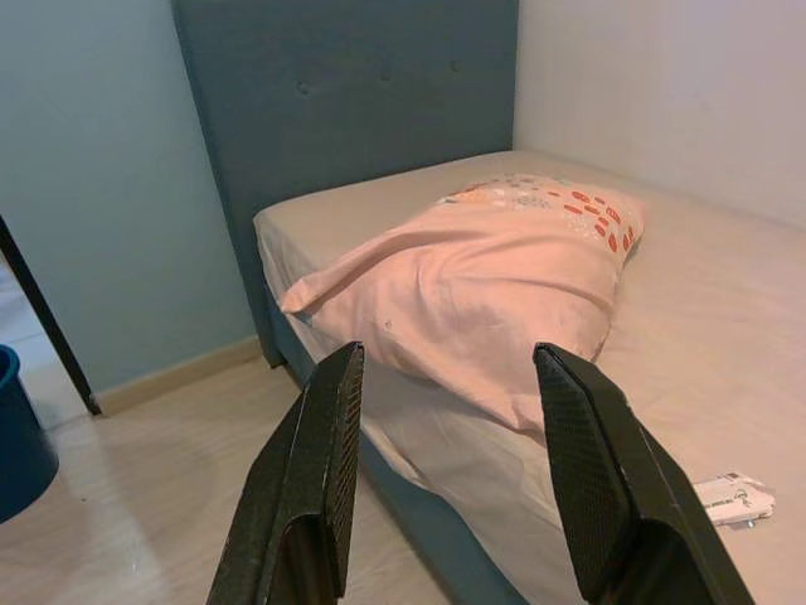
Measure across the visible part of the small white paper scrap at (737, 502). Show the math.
Real size ≈ 4.4 cm
Edge pixels: (728, 474), (744, 523)
Size in pixels = √((744 − 728)² + (523 − 474)²) = 52 px
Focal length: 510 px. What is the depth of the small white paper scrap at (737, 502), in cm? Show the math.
Depth = focal length × real size / size in pixels = 510 × 4.4 / 52 = 43.2 cm
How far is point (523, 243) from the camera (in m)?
0.633
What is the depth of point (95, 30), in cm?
93.0
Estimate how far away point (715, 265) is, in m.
0.859
